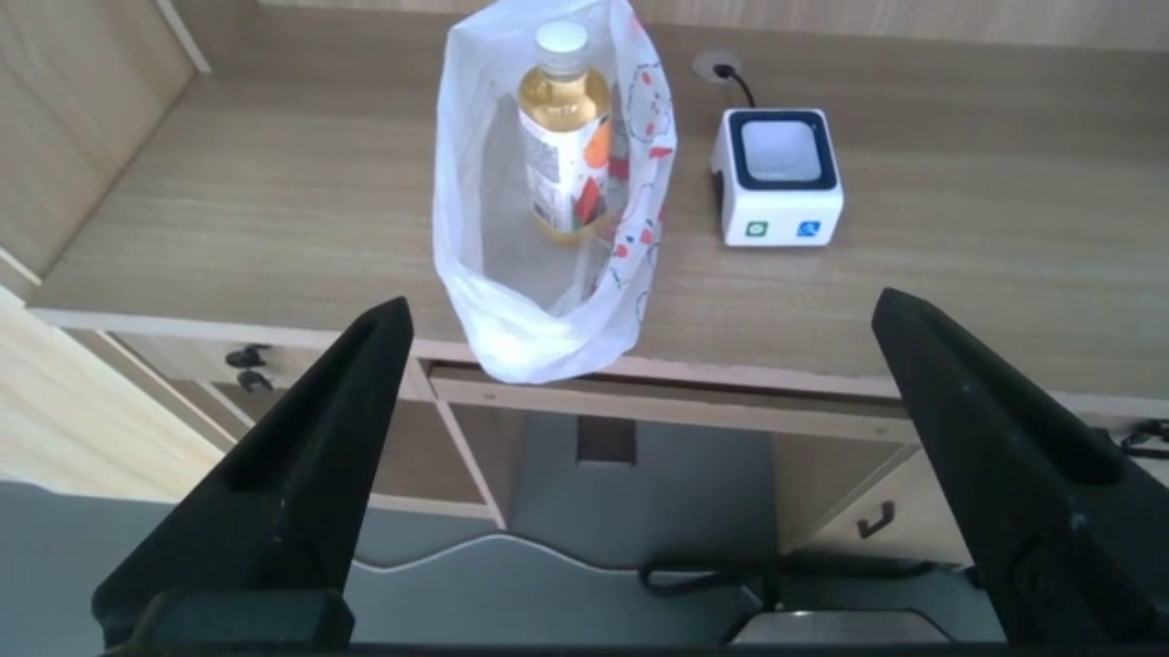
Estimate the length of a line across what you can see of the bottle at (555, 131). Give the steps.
Physical size ≈ 6.5 cm
Edge pixels: (522, 133), (610, 129)
Size in pixels = √((610 − 522)² + (133 − 129)²) = 88 px
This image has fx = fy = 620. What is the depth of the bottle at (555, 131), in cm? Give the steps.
Distance from the camera = focal length × physical size / size in pixels = 620 × 6.5 / 88 = 45.8 cm
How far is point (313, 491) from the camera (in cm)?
8.5
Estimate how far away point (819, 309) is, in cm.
49.5
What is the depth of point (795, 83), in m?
0.656
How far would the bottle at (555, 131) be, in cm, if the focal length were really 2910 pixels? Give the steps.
Distance from the camera = focal length × physical size / size in pixels = 2910 × 6.5 / 88 = 214.9 cm
